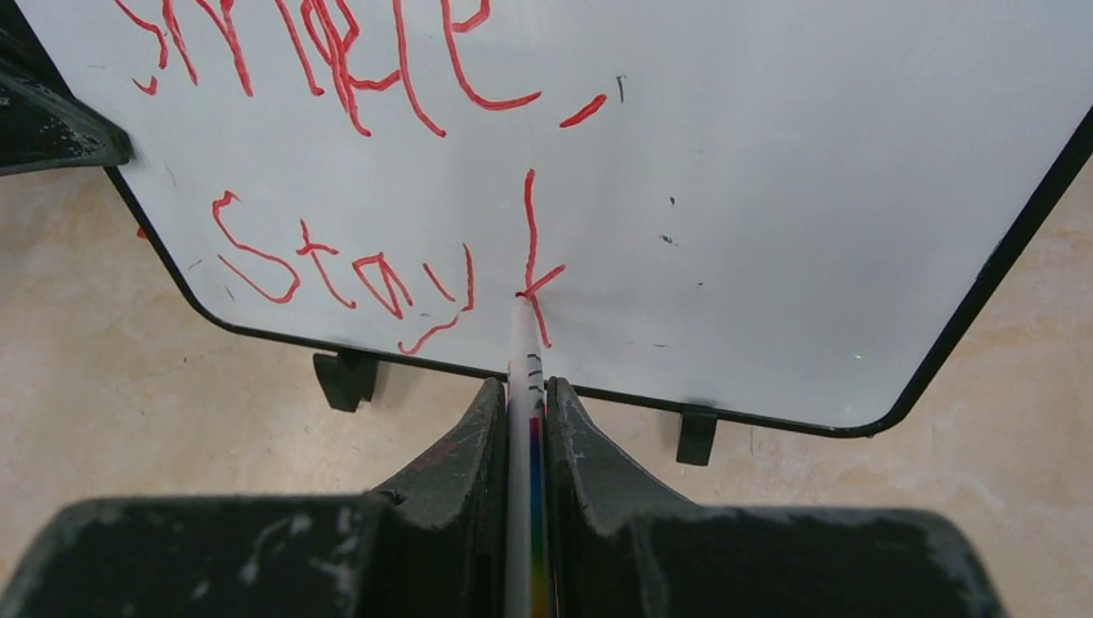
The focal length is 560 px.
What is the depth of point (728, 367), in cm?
20.0
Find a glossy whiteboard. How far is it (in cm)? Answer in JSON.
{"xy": [741, 173], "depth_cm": 15.2}
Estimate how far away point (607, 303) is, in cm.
19.4
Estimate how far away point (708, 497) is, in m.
0.239
